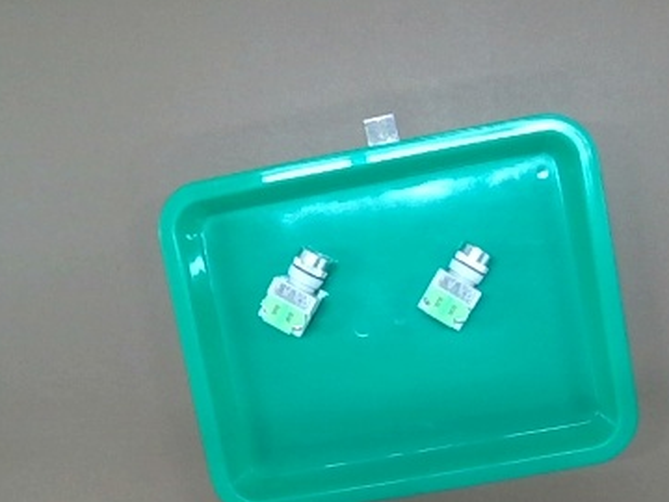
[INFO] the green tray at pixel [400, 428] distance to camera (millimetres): 566
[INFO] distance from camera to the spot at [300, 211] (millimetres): 576
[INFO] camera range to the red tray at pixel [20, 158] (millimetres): No red tray visible.
